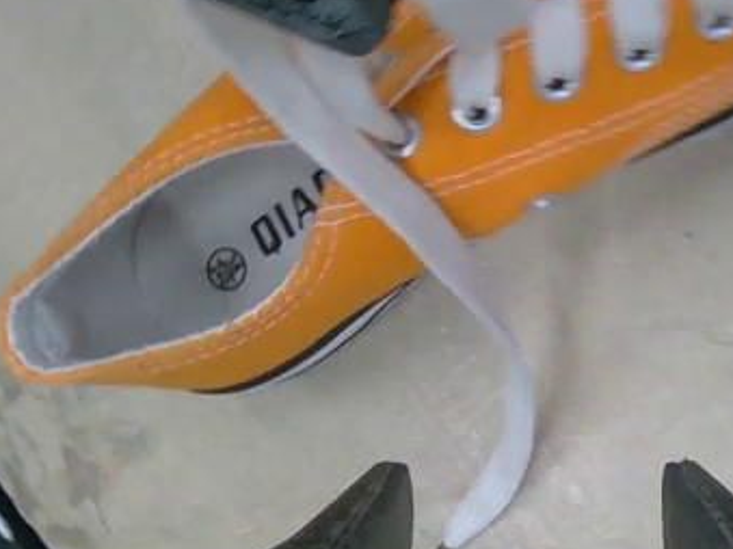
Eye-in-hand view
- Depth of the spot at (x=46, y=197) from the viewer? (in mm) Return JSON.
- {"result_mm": 300}
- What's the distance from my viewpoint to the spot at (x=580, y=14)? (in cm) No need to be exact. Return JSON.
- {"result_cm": 18}
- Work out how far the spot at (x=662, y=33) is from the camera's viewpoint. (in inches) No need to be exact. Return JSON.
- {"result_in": 7}
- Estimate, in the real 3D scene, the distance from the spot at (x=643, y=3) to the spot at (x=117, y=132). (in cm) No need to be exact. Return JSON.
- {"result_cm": 16}
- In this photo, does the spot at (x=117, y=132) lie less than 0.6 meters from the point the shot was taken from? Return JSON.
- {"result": true}
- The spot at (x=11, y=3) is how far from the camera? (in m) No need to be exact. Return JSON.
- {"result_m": 0.29}
